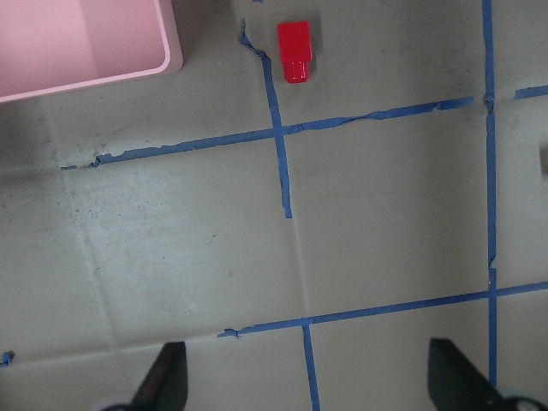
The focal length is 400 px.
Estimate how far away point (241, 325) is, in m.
0.506
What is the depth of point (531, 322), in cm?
51.3
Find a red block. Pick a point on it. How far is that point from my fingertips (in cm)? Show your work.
Where the fingertips would meet: pixel (305, 348), depth ≈ 16.0 cm
Red block: pixel (295, 50), depth ≈ 40.1 cm
Forward = object depth - fingertip depth = 40.1 - 16.0 = 24.1 cm
Right of the fingertips ≈ 0.8 cm
Down from the fingertips ≈ -21.3 cm
Total distance = sqrt(forward^2 + right^2 + down^2) = sqrt(24.1^2 + 0.8^2 + (-21.3)^2) = 32.2 cm
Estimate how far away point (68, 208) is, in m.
0.465
